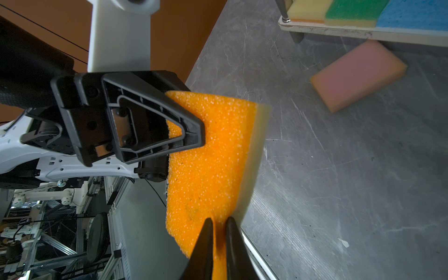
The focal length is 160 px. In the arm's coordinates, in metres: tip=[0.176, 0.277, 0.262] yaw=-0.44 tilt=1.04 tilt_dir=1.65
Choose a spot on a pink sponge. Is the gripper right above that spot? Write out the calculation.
Pink sponge: at (359, 75)
Going straight down, the gripper lands at: (217, 225)
Error right in the picture: about 0.115 m
Error up in the picture: about 0.186 m
Picture right, in the arm's axes = (cos(yaw), sin(yaw)) = (cos(-0.44), sin(-0.44)) = (0.905, -0.426)
Picture up, in the arm's axes = (-sin(yaw), cos(yaw)) = (0.426, 0.905)
Move = error right * picture right + error up * picture up = 0.115 * (0.905, -0.426) + 0.186 * (0.426, 0.905) = (0.183, 0.119) m
Goal = tip + move = (0.176, 0.277) + (0.183, 0.119) = (0.359, 0.396) m
Distance to move = sqrt(0.183^2 + 0.119^2) = 0.218 m
Lined up (within 0.02 m)? 0.218 >= 0.02, so no
